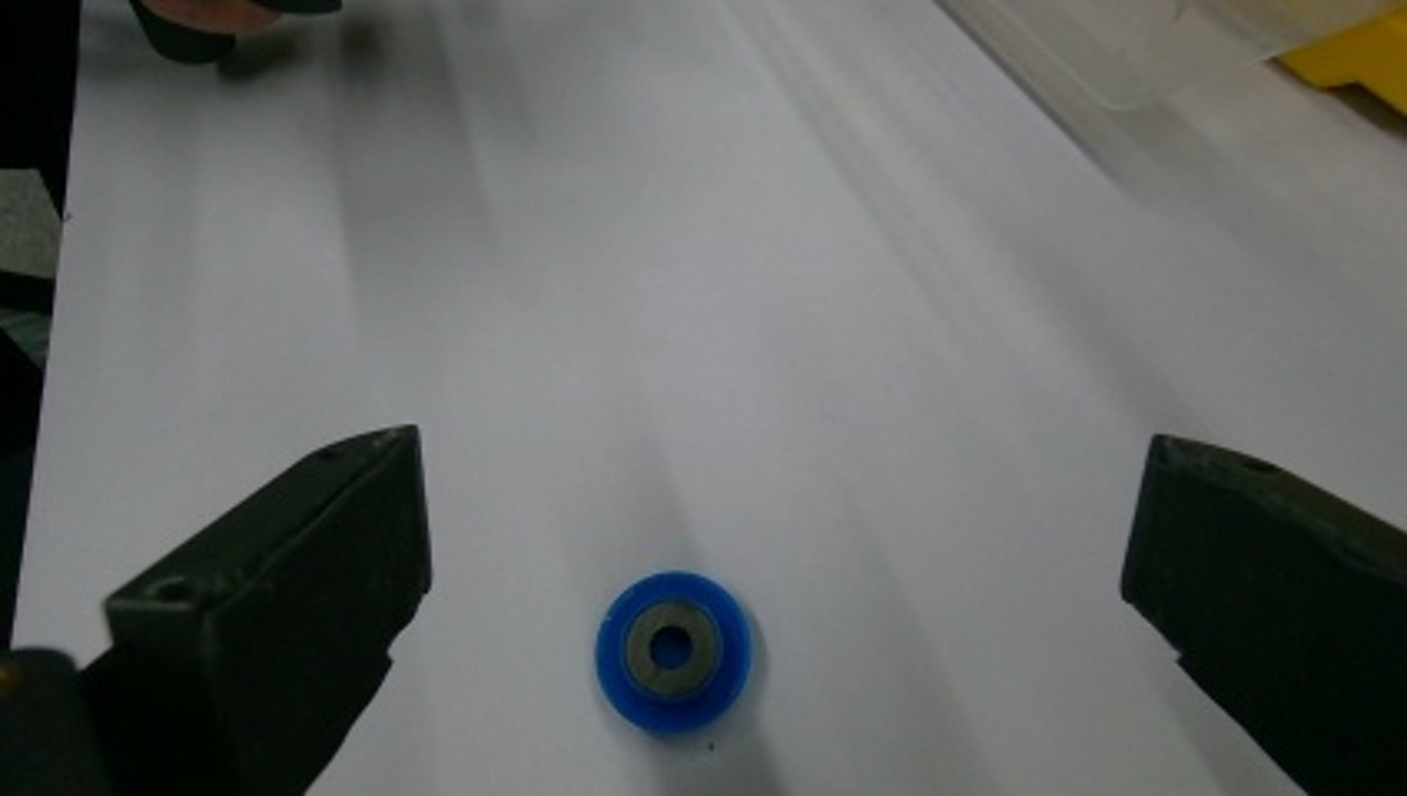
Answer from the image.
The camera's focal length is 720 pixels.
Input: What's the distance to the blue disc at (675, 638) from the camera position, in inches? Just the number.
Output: 5.5
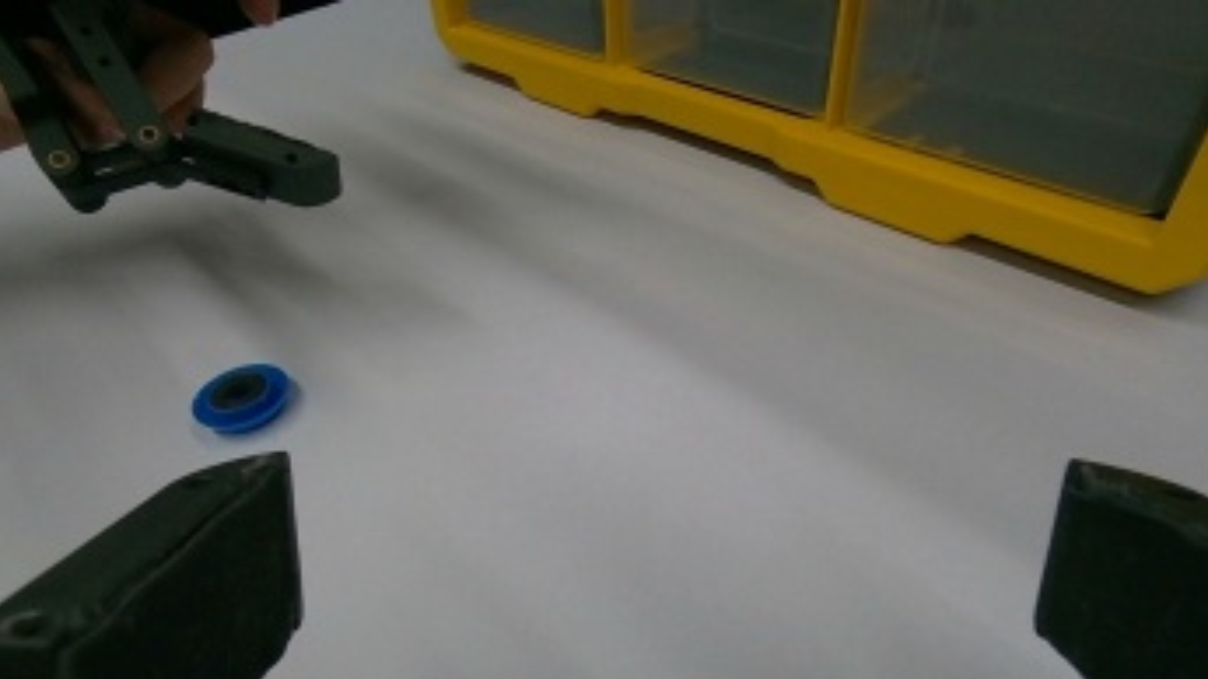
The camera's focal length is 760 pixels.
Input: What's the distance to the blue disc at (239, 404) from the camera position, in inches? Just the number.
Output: 9.1
